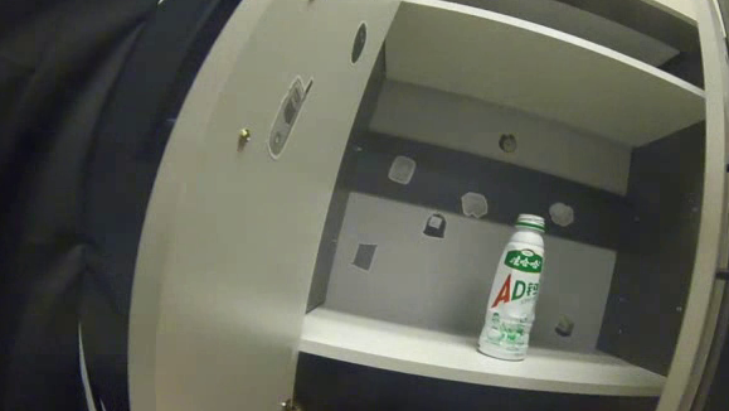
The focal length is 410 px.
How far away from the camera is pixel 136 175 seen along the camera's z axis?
844mm

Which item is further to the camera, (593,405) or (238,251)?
(593,405)

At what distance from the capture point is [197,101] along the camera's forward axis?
14.1 centimetres

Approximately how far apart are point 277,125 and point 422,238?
0.493 meters

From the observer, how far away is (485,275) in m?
0.655

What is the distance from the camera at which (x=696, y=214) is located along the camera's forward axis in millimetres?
420

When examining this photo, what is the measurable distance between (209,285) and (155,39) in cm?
107.8

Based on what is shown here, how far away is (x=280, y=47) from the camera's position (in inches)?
7.16

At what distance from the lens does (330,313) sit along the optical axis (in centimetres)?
58.9

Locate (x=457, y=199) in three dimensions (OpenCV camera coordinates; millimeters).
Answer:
(158, -12, 674)

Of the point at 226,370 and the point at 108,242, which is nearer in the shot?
the point at 226,370

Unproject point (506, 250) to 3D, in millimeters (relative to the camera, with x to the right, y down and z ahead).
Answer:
(178, 63, 480)

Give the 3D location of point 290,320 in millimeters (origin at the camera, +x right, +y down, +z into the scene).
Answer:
(-68, 110, 333)

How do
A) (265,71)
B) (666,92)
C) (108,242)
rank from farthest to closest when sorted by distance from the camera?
(108,242)
(666,92)
(265,71)

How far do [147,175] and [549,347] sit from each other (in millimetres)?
953

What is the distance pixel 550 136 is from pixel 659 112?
0.696ft

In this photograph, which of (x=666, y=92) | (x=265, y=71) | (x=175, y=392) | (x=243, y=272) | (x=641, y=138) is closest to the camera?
(x=175, y=392)

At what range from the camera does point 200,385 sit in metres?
0.167

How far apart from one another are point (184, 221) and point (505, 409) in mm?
638

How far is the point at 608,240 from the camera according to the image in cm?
64.0

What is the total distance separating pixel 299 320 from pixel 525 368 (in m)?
0.272

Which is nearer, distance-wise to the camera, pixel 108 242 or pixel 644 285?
pixel 644 285

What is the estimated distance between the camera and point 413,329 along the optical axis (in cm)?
58.8
